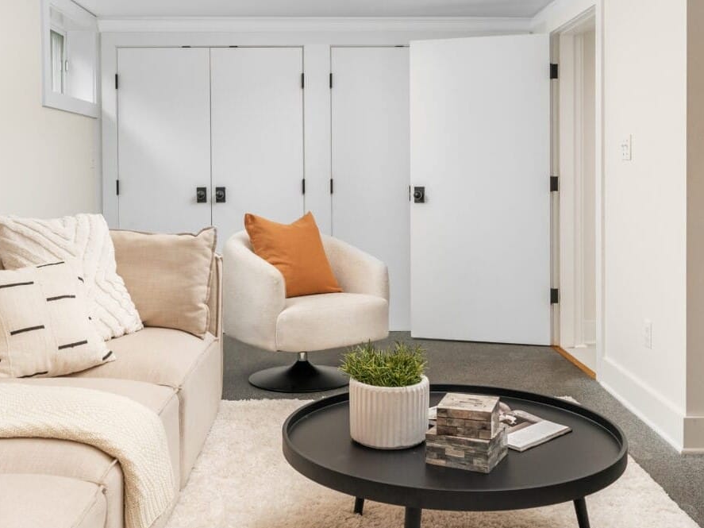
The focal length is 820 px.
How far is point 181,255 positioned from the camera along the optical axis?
3.49 meters

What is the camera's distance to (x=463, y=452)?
2.12 m

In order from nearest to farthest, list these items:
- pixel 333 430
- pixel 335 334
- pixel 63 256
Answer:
1. pixel 333 430
2. pixel 63 256
3. pixel 335 334

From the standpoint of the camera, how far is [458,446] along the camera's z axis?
6.98 feet

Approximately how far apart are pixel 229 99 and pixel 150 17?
77 centimetres

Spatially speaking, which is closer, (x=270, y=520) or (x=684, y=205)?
(x=270, y=520)

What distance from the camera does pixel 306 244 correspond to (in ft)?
14.5

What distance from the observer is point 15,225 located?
10.2ft

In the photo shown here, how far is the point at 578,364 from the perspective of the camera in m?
4.74

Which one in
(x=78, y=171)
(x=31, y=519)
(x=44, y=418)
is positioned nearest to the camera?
(x=31, y=519)

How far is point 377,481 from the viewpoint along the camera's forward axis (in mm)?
2023

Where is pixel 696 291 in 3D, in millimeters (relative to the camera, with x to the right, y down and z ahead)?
(1340, 102, 3229)

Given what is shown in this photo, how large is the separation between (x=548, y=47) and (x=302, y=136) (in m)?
1.75

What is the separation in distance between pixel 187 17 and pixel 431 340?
8.88ft

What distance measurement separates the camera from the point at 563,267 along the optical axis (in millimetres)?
5293

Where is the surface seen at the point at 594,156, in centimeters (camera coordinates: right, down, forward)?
(149, -67, 503)

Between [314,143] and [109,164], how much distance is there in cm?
142

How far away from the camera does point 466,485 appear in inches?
79.1

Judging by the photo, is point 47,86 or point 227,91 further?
point 227,91

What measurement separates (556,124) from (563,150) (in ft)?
0.57

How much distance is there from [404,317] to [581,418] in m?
3.25

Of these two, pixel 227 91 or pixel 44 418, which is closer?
pixel 44 418

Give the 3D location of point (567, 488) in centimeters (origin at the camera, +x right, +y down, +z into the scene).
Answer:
(51, 52, 199)
